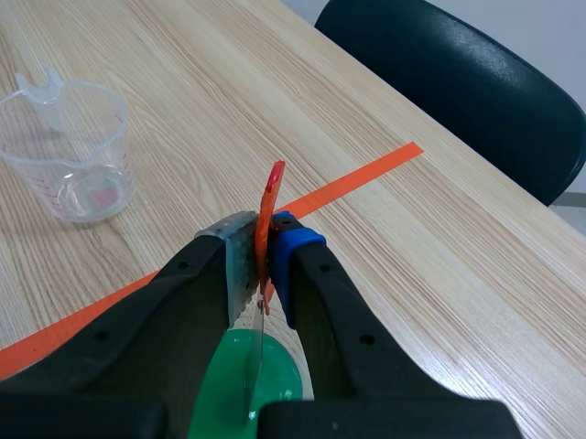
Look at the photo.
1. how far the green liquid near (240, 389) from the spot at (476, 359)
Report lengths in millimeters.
191 millimeters
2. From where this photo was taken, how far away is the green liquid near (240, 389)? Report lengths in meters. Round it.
0.23 meters
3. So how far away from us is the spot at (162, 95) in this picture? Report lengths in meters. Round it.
0.42 meters
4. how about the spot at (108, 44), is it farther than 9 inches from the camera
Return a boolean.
true
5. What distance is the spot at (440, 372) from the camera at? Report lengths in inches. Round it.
11 inches
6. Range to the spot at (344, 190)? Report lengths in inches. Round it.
15 inches
